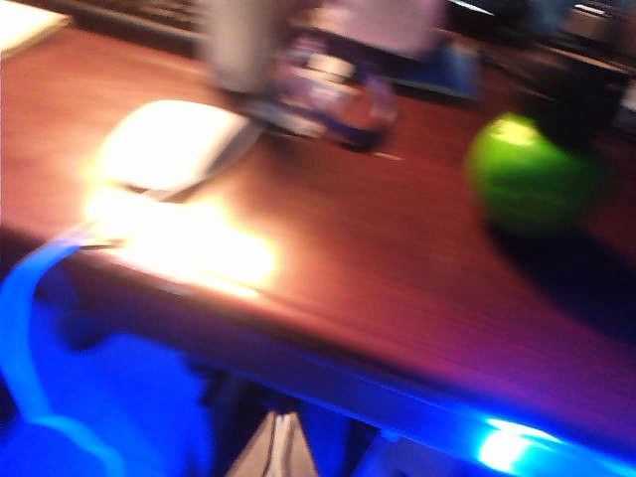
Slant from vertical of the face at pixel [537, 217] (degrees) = 4
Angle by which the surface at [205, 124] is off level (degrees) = 8
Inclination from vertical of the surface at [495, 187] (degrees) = 4
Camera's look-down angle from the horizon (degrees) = 43
